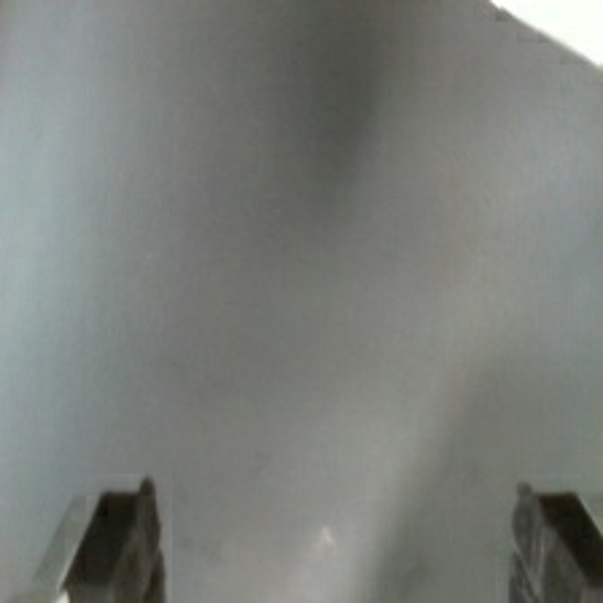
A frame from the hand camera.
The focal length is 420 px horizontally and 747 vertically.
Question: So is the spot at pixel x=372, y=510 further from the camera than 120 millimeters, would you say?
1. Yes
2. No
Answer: 1.

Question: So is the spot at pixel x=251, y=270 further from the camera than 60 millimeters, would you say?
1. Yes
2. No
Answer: 1.

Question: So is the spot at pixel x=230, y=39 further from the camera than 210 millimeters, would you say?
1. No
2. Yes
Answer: 1.

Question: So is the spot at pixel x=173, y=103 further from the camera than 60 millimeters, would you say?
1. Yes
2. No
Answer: 1.

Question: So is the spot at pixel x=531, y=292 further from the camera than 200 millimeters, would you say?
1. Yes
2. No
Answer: 2.

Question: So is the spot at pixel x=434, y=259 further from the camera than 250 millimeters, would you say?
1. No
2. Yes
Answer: 1.

